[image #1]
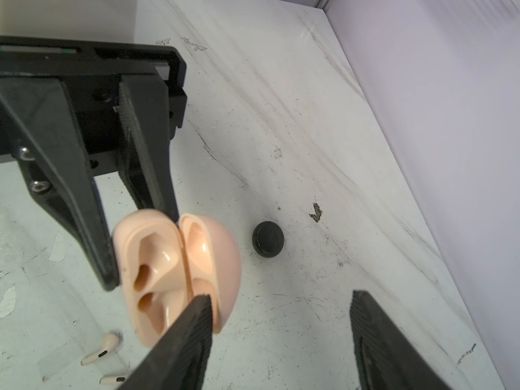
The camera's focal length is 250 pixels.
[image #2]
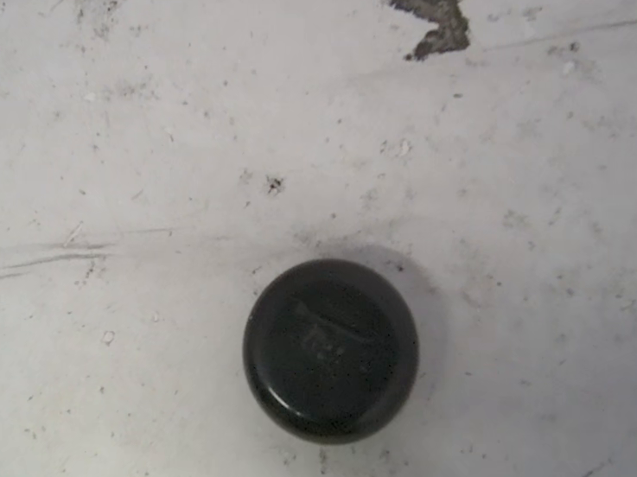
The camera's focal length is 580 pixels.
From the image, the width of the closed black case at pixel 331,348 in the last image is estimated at 4.8 cm.
